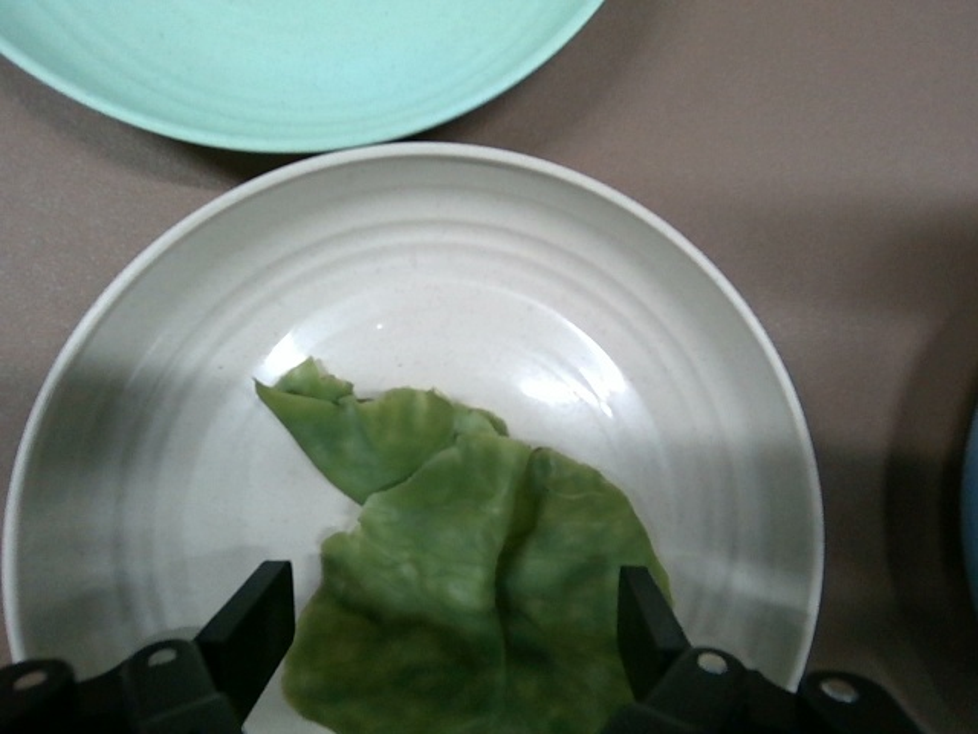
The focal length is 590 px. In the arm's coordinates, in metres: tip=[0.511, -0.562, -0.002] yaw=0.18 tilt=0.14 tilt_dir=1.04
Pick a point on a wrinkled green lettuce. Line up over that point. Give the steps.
Wrinkled green lettuce: pixel (460, 615)
Going straight down, the gripper lands at: (456, 597)
Error right in the image ≈ 0.000 m
Error up in the image ≈ 0.004 m
Image right, in the arm's axes = (cos(yaw), sin(yaw)) = (cos(0.18), sin(0.18)) = (0.984, 0.179)
Image up, in the arm's axes = (-sin(yaw), cos(yaw)) = (-0.179, 0.984)
Move = error right × image right + error up × image up = 0.000 × (0.984, 0.179) + 0.004 × (-0.179, 0.984) = (-0.001, 0.004) m
New position = tip + move = (0.511, -0.562) + (-0.001, 0.004) = (0.510, -0.558) m
Distance to move = √((-0.001)² + 0.004²) = 0.004 m
Lined up before moving (within 0.02 m)? 0.004 < 0.02, so yes
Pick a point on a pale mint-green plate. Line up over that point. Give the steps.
Pale mint-green plate: pixel (246, 75)
Going straight down, the gripper lands at: (456, 597)
Error right in the image ≈ -0.054 m
Error up in the image ≈ 0.142 m
Image right, in the arm's axes = (cos(yaw), sin(yaw)) = (cos(0.18), sin(0.18)) = (0.984, 0.179)
Image up, in the arm's axes = (-sin(yaw), cos(yaw)) = (-0.179, 0.984)
Move = error right × image right + error up × image up = -0.054 × (0.984, 0.179) + 0.142 × (-0.179, 0.984) = (-0.079, 0.130) m
New position = tip + move = (0.511, -0.562) + (-0.079, 0.130) = (0.432, -0.432) m
Distance to move = √((-0.079)² + 0.130²) = 0.152 m
Lined up before moving (within 0.02 m)? 0.152 ≥ 0.02, so no
